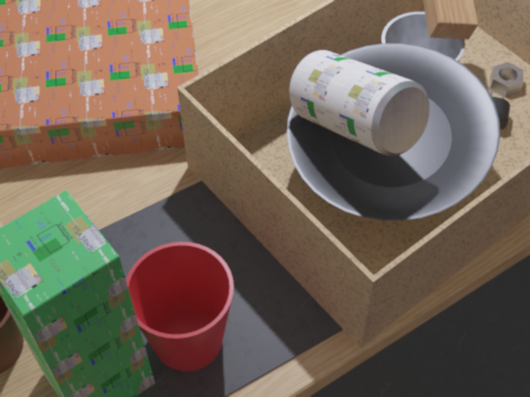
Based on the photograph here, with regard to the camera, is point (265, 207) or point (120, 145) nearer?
point (265, 207)

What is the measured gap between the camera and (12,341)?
723mm

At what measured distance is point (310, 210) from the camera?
842 millimetres

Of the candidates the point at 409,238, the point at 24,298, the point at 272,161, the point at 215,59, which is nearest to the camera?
the point at 24,298

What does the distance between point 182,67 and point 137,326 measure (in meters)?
0.325

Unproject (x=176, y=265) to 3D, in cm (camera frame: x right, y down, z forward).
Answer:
(-7.5, 5.7, 73.0)

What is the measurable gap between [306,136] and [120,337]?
0.277 metres

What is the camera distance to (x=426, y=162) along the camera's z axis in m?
0.795

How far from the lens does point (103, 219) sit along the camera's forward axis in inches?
33.10

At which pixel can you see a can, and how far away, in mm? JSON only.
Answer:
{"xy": [359, 102], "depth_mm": 717}

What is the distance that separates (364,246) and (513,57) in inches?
12.07

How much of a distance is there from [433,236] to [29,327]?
32.0 cm

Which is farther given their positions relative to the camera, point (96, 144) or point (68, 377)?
point (96, 144)

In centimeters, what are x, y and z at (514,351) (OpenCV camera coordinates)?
(51.4, 31.4, 176.6)

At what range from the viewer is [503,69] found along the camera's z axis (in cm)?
92.7

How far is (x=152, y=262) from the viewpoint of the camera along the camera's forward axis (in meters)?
0.714

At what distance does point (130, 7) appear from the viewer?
0.928 metres

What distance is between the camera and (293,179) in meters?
0.863

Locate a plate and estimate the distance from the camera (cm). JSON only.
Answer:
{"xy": [416, 172], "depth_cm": 79.1}
